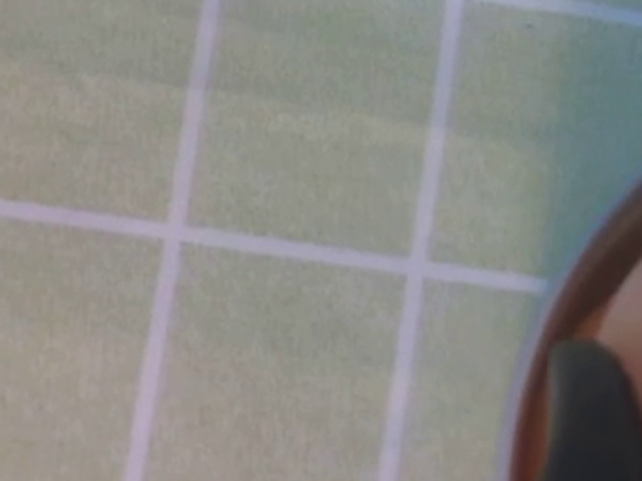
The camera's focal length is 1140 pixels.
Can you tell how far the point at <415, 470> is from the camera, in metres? ~0.186 m
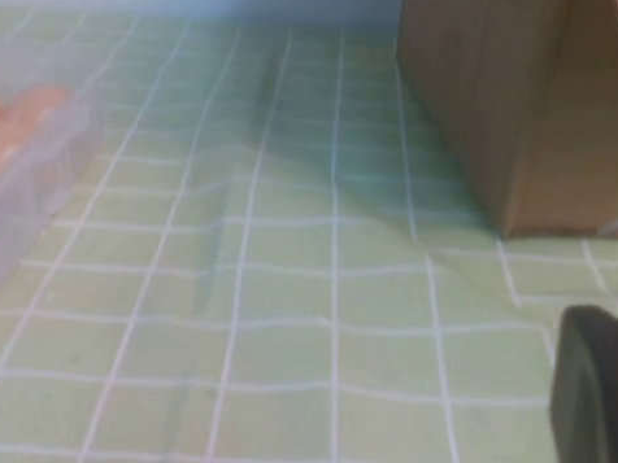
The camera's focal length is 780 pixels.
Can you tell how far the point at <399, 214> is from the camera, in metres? ~0.452 m
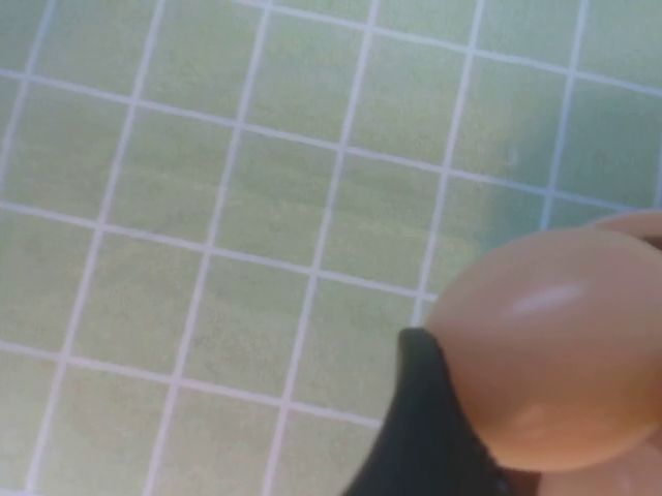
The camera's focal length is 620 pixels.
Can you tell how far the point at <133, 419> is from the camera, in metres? ~0.221 m
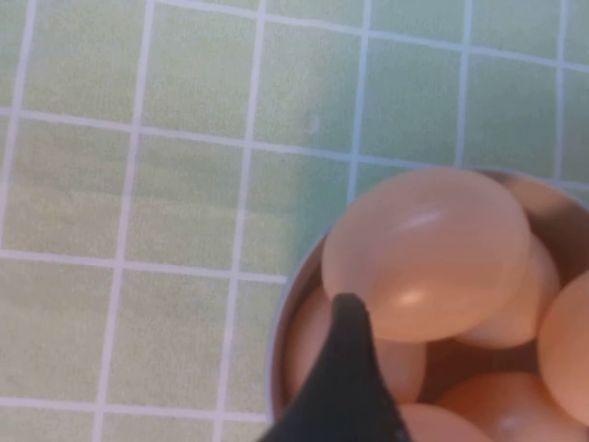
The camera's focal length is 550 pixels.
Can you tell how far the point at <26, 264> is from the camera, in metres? ~0.189 m
